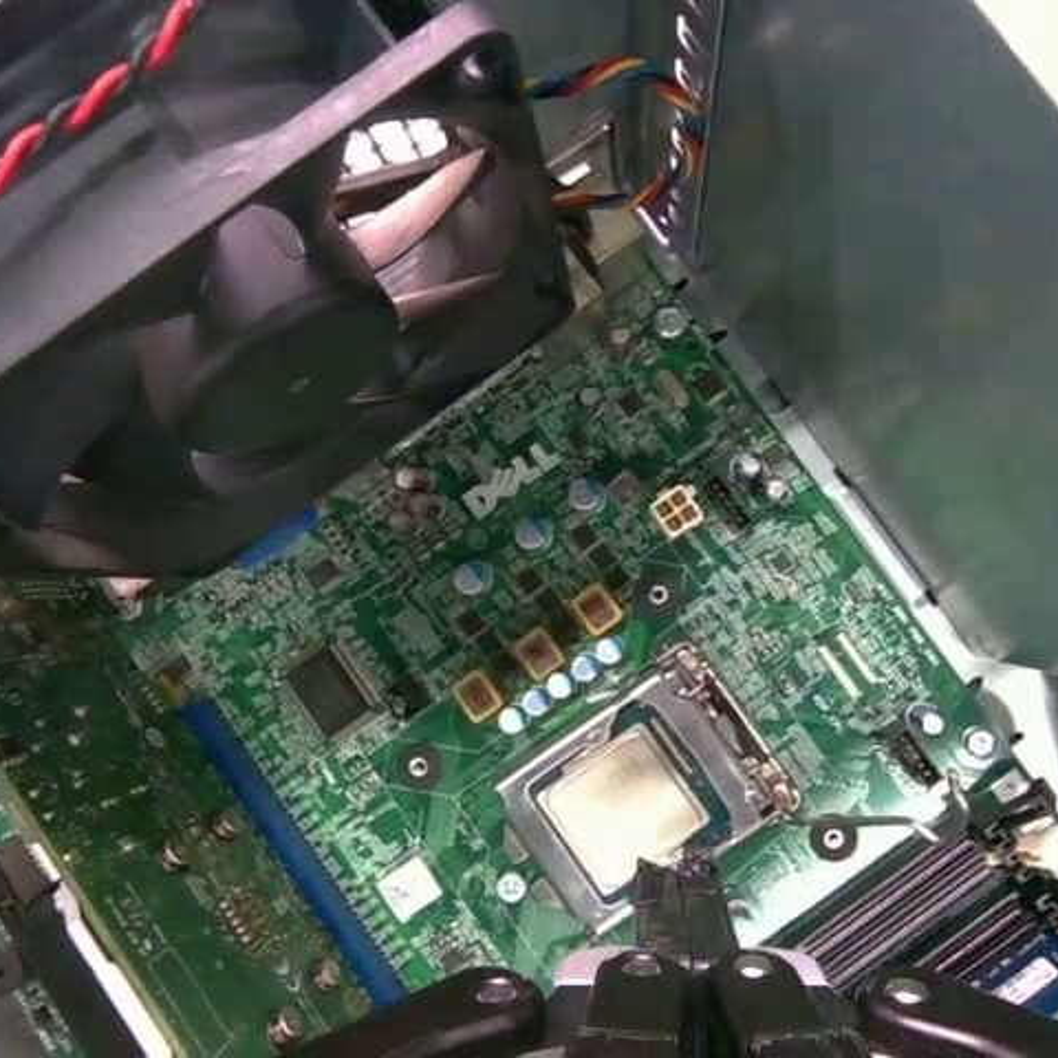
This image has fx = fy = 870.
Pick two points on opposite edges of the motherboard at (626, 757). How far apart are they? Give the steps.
Real size ≈ 18.4 cm
Edge pixels: (134, 991), (915, 621)
Size in pixels = sqrt((915 - 134)^2 + (991 - 621)^2) = 864 px
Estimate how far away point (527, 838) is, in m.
0.216
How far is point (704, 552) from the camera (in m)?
0.224
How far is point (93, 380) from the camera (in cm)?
11.1
